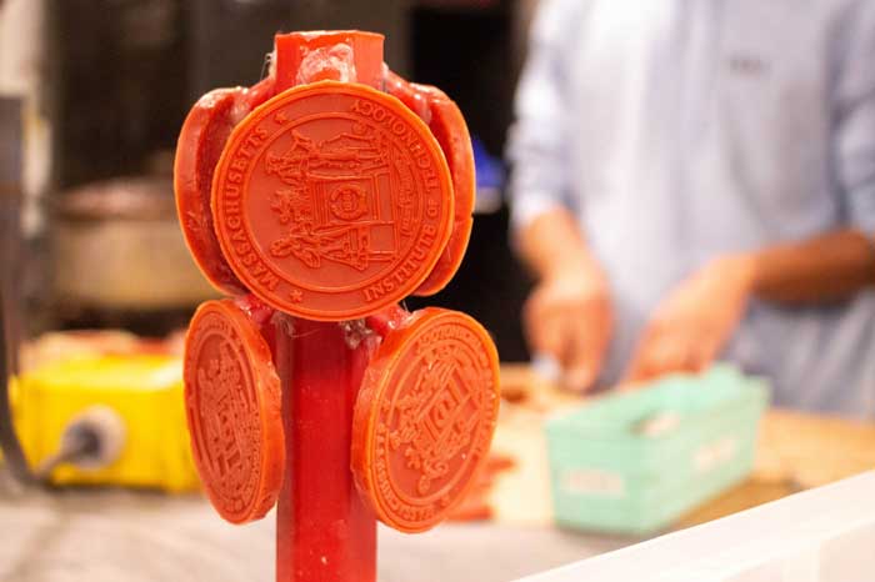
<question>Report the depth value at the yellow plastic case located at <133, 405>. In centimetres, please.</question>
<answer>138.0</answer>
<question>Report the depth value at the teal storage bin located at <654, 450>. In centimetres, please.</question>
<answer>133.0</answer>
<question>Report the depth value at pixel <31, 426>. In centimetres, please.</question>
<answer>139.6</answer>
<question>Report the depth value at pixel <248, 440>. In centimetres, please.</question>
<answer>93.7</answer>
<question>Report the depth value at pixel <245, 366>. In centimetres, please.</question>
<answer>93.4</answer>
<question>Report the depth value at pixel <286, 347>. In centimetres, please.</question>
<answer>94.6</answer>
